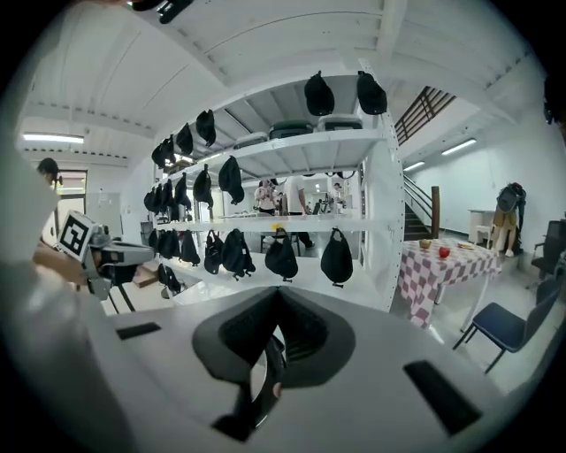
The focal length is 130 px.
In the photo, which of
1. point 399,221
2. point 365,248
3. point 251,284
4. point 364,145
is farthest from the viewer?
point 365,248

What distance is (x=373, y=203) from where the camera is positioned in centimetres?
90.4

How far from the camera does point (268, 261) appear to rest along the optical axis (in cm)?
62.4

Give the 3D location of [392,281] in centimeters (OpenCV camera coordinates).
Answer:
(54.4, 29.4, 51.8)

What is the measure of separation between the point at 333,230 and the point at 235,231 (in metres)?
0.512

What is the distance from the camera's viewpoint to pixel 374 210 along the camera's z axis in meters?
0.899

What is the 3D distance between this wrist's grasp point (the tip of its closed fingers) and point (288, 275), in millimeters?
595

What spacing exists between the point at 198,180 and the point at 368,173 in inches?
47.95

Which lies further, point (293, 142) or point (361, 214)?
point (361, 214)

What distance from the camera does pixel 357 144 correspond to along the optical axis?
58.0 cm

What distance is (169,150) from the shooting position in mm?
863

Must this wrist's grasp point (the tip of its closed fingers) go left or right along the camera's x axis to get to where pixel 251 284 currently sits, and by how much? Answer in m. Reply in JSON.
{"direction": "left", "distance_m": 0.183}

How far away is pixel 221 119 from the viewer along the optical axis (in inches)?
34.18

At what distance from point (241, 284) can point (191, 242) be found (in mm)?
472

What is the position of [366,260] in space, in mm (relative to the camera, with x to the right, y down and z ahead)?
(707, 320, 987)

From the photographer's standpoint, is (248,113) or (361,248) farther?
(361,248)

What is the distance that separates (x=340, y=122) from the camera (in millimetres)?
659

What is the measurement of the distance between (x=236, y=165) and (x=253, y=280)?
711 millimetres

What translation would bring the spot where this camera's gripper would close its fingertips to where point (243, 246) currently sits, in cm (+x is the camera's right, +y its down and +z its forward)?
(-20.0, 7.6, 58.9)

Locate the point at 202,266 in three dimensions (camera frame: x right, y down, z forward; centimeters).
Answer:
(-62.5, 35.0, 93.4)

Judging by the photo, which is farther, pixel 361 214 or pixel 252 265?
pixel 361 214

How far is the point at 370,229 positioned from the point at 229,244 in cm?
71.2

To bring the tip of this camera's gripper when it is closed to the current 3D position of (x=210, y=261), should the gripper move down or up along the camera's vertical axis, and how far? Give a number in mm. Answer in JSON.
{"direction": "down", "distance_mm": 206}

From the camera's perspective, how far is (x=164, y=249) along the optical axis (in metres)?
0.913

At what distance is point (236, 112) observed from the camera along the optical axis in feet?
2.682

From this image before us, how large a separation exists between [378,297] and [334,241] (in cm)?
43.2

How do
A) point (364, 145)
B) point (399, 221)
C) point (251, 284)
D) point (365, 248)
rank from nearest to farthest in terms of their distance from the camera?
point (399, 221)
point (364, 145)
point (251, 284)
point (365, 248)
